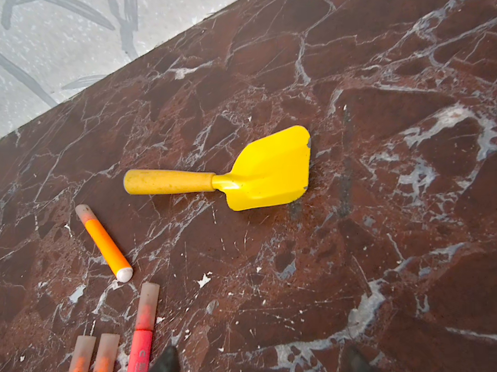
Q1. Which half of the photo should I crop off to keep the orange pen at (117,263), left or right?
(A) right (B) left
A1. A

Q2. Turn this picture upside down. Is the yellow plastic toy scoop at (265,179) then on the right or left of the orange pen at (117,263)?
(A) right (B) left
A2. B

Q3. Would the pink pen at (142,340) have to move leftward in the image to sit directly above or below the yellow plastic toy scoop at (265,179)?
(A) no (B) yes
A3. A

